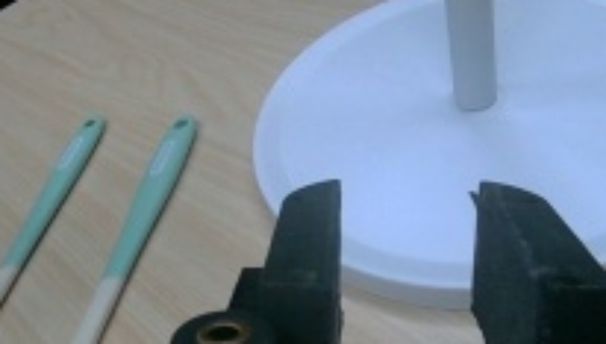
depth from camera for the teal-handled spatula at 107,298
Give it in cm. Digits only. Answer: 27.0
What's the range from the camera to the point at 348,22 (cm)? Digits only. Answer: 35.7
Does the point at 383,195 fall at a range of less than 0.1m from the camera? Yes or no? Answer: no
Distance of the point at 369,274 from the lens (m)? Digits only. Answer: 0.231
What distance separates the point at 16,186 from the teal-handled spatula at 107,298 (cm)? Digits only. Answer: 11.6
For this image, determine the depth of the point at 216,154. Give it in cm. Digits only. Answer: 32.4
